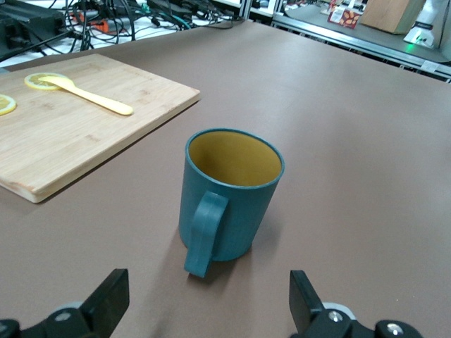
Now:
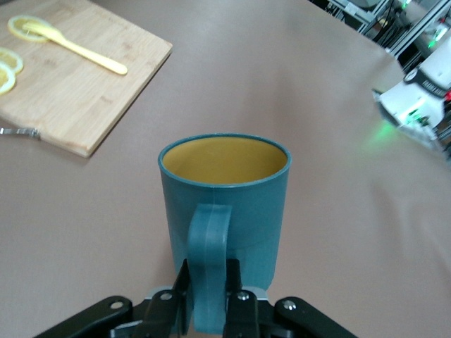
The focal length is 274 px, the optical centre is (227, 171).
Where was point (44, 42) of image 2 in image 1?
[53, 90]
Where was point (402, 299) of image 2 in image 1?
out of view
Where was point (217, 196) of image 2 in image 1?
moved
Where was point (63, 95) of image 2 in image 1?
[41, 133]
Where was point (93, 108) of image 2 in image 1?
[70, 146]
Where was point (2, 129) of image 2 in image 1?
out of view
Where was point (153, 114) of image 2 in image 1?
[155, 157]
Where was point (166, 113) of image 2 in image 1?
[173, 156]
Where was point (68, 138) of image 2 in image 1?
[16, 176]
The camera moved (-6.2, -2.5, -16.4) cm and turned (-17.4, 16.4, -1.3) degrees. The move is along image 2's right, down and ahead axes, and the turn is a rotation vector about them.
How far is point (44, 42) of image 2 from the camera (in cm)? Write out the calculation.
Match in image 1: (53, 90)
Lens distortion: small
Corrected for the turn = (53, 90) rotated by (17.4, -16.4, 1.3) degrees = (-138, -68)
Disparity in x = -138 − 44 = -182 px
Pixels from centre = -138 − 227 = -365 px
Depth = (focal length × move right − pixels from centre × move ahead) / disparity = (274 × (-6.2) − (-365) × (-16.4)) / (-182) = (-1698.8 − 5986) / (-182) = -7684.8 / (-182) = 42.2 cm
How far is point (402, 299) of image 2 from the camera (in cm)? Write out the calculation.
Match in image 1: out of view, so can't triangulate
Estimated depth ≈ 44.8 cm
